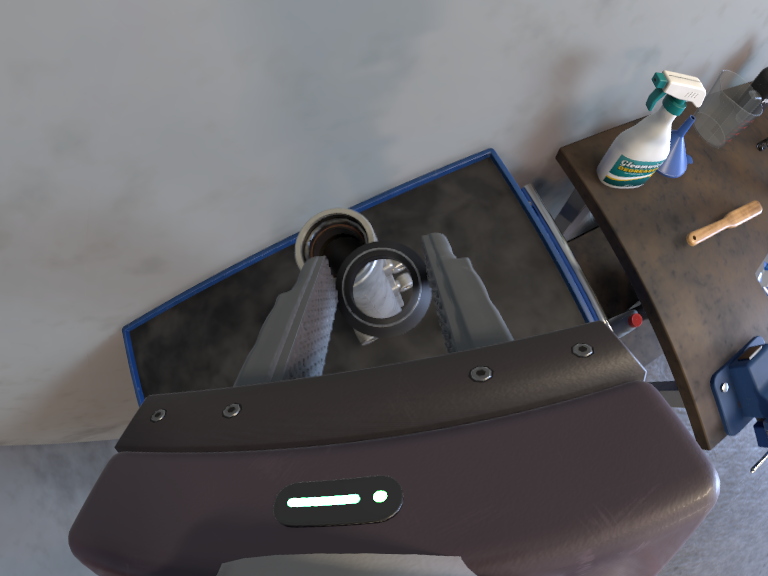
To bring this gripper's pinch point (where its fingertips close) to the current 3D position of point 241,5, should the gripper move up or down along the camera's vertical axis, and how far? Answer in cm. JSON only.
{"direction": "up", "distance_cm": 19.1}

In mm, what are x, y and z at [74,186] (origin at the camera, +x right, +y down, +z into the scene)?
(-291, -96, 267)

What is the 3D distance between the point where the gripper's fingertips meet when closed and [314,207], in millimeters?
346

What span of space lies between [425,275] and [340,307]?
45 mm

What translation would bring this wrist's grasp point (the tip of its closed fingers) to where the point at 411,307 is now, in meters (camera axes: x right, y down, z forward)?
(0.016, 0.019, -0.007)

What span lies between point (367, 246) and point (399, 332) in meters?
0.046

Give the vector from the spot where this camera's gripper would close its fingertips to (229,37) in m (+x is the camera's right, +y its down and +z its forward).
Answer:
(-0.113, -0.177, 0.041)

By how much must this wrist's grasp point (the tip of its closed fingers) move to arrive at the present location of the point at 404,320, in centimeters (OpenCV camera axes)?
(1.3, 2.5, -0.5)

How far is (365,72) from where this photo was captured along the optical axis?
319mm

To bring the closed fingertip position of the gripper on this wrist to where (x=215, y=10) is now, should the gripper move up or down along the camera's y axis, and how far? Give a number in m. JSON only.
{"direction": "up", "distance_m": 0.185}

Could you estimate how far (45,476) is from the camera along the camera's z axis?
0.959 m

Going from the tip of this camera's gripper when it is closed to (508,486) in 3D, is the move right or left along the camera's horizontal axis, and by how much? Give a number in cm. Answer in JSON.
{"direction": "right", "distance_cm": 1.9}

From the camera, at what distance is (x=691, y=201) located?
1.826ft

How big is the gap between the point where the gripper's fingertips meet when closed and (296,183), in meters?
0.296

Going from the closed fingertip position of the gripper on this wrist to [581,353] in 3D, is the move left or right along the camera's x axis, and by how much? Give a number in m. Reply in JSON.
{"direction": "right", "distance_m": 0.040}

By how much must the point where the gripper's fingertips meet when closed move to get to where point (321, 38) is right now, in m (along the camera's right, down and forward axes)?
(-0.048, -0.195, 0.078)

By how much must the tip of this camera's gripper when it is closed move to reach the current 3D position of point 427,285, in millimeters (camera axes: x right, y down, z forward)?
(24, 9, 0)

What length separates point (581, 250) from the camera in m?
1.195

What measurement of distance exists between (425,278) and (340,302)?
0.143 feet

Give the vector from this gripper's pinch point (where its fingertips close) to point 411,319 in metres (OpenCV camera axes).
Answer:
(0.016, 0.025, -0.002)
